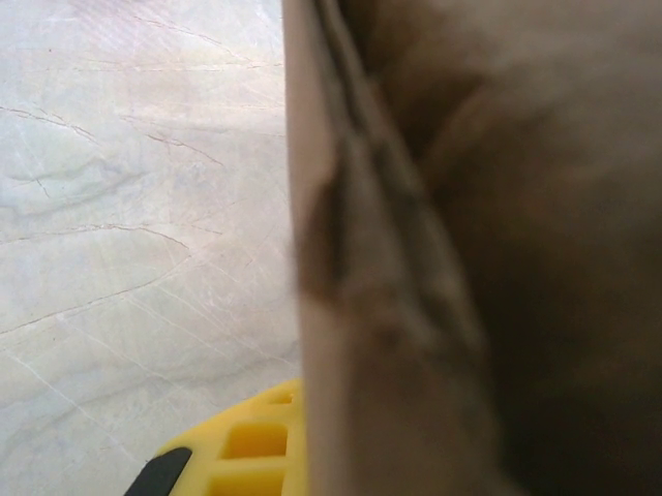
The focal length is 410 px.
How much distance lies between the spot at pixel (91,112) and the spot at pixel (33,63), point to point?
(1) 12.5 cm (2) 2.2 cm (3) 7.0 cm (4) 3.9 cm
3
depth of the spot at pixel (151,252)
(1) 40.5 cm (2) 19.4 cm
2
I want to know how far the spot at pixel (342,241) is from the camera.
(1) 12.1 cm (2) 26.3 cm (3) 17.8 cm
1
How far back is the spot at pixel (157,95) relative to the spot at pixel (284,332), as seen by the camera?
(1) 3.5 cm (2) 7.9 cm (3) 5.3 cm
2
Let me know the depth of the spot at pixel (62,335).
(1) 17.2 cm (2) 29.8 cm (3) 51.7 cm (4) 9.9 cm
1
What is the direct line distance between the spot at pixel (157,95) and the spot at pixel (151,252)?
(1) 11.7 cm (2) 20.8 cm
1
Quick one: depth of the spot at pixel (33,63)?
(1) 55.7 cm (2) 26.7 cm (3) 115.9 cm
2
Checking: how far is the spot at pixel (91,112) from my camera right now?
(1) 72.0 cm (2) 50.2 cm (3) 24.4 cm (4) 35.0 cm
3
